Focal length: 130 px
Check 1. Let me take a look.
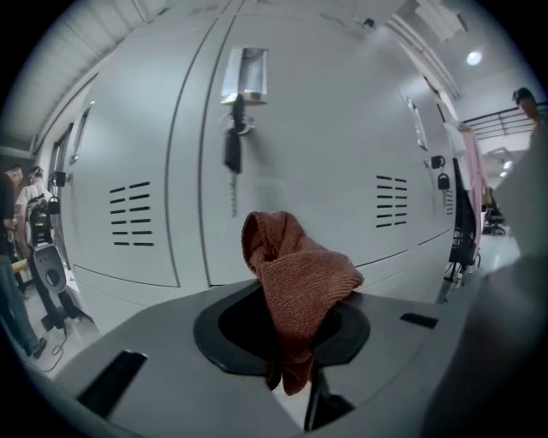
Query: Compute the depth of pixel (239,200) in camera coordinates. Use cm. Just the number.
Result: 10.4
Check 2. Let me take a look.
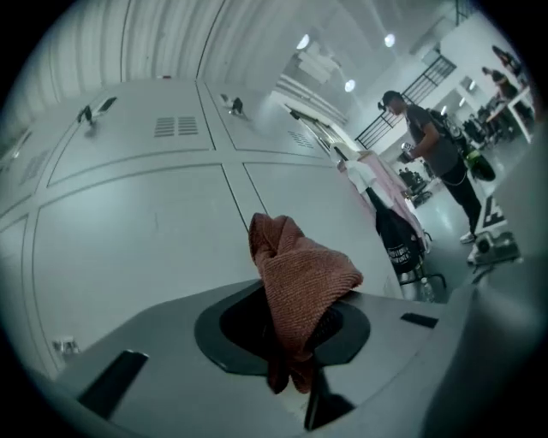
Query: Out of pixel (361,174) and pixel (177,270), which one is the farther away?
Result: pixel (361,174)
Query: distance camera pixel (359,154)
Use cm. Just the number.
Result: 91.6
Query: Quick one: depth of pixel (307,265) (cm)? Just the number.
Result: 6.9
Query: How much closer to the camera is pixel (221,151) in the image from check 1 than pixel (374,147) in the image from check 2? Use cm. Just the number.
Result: 331.9
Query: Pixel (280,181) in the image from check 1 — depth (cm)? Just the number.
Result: 10.8
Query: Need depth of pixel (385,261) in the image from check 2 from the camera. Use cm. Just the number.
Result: 26.5
